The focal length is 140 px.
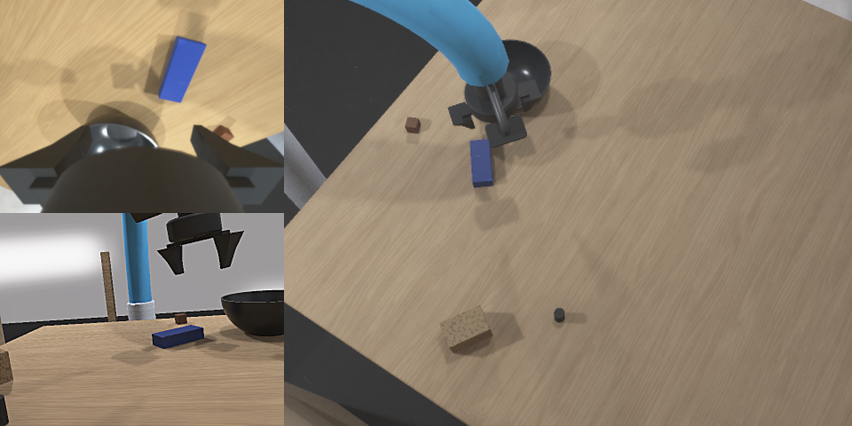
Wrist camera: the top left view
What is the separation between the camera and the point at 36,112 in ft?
0.888

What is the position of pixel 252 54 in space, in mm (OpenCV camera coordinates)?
(149, -71, 190)

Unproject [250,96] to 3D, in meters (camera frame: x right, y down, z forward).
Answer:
(0.173, -0.016, 0.225)

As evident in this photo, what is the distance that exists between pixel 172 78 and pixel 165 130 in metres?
0.119

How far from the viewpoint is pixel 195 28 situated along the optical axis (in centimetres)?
17.7

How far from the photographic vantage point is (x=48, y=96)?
0.248 m

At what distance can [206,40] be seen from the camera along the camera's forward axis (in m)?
0.184

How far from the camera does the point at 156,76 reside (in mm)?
216

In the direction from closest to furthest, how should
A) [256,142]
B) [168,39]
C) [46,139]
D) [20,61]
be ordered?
[168,39] → [20,61] → [46,139] → [256,142]

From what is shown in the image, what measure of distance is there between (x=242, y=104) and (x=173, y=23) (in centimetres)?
17.4

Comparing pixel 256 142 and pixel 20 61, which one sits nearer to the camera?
pixel 20 61

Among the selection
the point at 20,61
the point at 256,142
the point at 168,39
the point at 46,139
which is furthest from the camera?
the point at 256,142

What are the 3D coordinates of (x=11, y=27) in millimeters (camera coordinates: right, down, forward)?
(-178, -108, 188)

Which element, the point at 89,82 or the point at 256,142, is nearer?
the point at 89,82

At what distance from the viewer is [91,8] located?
0.171 meters

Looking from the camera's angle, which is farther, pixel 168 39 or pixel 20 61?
pixel 20 61

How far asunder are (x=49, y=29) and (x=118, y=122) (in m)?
0.157

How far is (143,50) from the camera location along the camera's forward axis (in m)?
0.195

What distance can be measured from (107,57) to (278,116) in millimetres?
303

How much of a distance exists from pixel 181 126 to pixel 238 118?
9.9 centimetres

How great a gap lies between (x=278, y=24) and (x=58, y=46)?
11.28 inches

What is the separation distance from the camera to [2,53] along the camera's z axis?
0.685ft

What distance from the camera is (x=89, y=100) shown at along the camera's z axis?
247 millimetres
